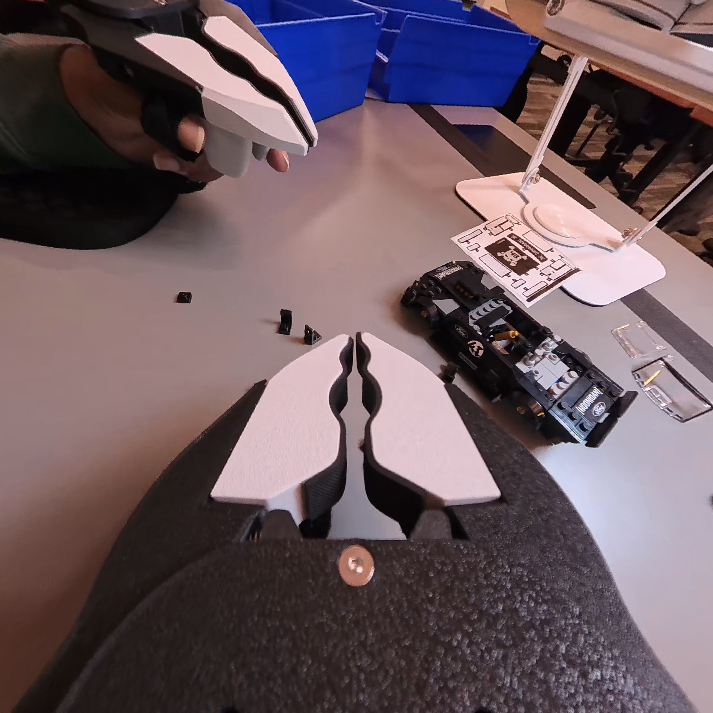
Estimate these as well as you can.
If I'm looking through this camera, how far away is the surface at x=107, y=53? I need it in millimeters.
144
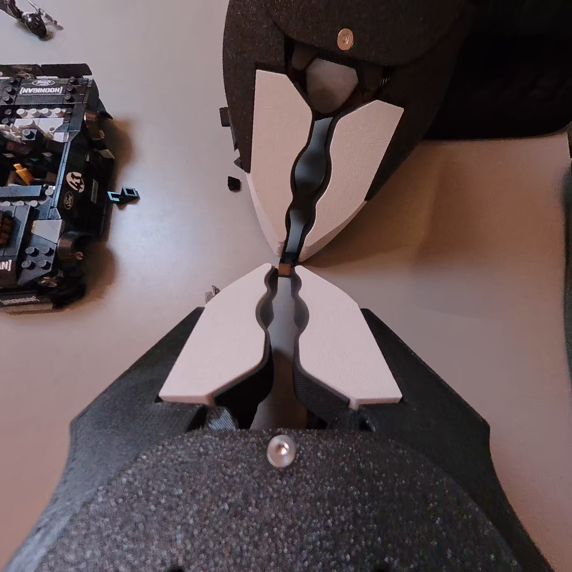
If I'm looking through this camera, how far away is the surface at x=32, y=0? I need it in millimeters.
228
